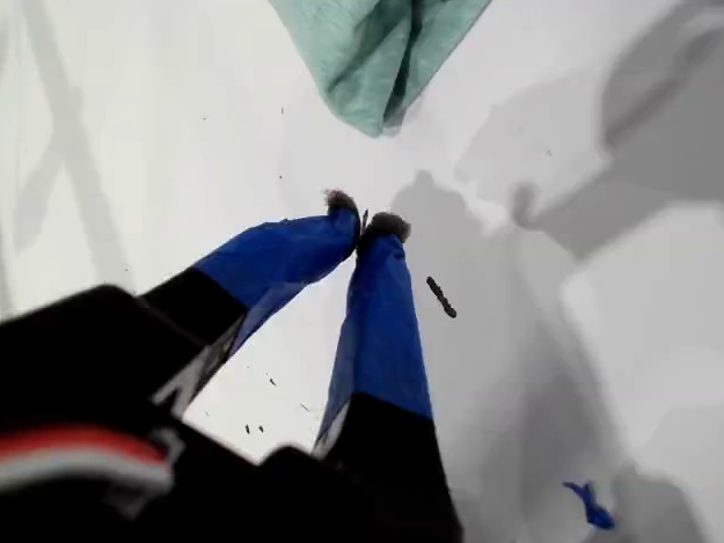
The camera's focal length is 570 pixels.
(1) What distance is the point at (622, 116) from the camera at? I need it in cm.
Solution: 15.2
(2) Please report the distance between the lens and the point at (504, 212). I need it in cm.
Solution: 17.2
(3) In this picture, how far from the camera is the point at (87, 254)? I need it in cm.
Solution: 33.9
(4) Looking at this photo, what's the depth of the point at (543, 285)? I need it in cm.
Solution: 16.8
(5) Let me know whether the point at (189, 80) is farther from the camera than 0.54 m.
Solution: no
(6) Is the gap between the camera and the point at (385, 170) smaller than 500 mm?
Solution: yes
